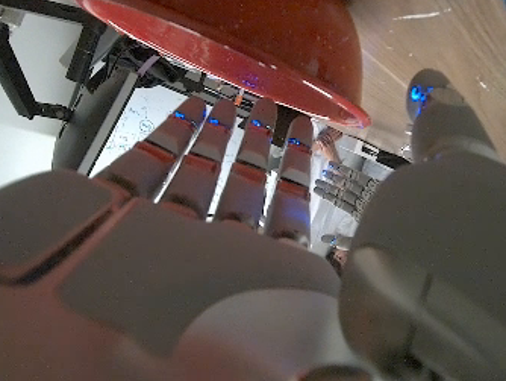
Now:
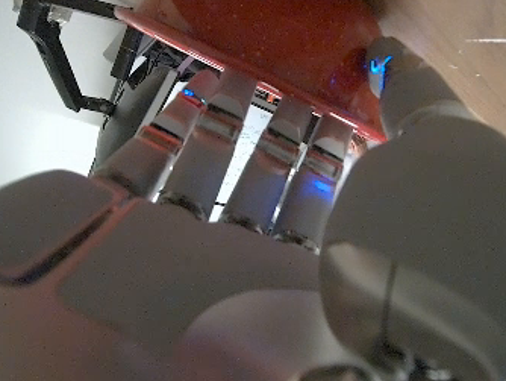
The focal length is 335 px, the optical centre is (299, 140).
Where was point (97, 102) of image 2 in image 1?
[53, 108]
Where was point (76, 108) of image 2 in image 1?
[30, 115]
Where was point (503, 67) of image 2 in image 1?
[429, 44]
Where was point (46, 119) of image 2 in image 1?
out of view
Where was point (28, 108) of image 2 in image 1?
out of view
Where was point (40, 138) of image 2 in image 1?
out of view
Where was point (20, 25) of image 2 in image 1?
out of view
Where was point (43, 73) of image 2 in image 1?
out of view
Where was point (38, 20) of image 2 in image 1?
out of view
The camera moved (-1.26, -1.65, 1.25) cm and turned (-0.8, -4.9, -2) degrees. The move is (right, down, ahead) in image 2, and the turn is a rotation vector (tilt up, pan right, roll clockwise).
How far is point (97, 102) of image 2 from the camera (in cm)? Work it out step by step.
In image 1: (53, 108)
Lens distortion: small
With the camera's turn undone = (53, 108) rotated by (0.8, 4.9, 2) degrees = (95, 98)
Parallax in y = 98 - 102 = -4 px, too small to triangulate
Depth by eye: about 99.4 cm
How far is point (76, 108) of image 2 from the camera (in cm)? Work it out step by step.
In image 1: (30, 115)
Lens distortion: small
With the camera's turn undone = (30, 115) rotated by (0.8, 4.9, 2) degrees = (75, 104)
Parallax in y = 104 - 108 = -4 px, too small to triangulate
Depth by eye: about 93.4 cm
